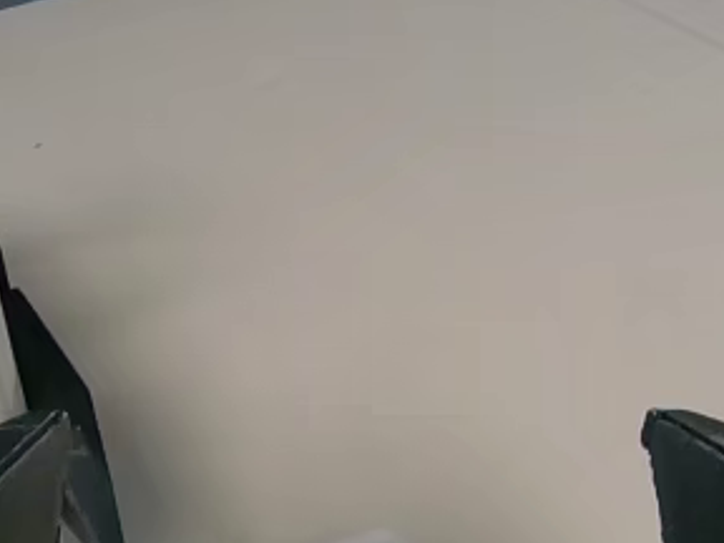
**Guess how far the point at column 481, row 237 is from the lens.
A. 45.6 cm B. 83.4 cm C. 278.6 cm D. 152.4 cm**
A

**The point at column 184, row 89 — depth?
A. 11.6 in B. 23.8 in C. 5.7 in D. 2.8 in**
B

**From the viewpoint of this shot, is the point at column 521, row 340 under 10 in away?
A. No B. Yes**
A

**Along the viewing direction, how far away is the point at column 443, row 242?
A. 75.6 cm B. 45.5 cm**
B

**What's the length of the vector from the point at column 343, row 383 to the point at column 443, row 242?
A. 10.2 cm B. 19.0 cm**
A

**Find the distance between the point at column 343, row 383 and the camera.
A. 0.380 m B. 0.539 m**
A

